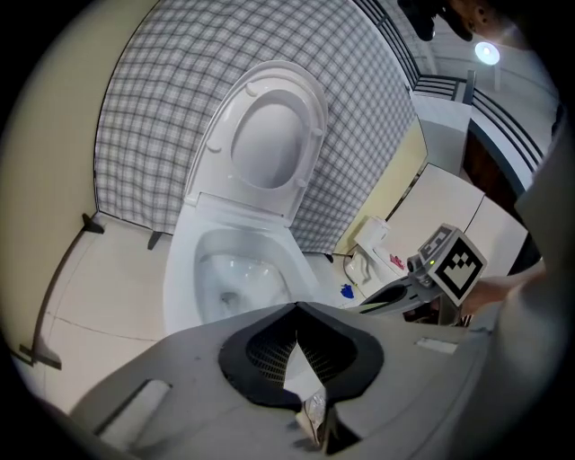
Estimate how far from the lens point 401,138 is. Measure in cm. 86 centimetres
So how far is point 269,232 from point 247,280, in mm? 201 millimetres
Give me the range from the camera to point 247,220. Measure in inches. 16 inches
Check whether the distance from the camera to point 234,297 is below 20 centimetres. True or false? False
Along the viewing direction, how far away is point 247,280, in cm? 47 centimetres
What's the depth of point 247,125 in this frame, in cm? 35 centimetres
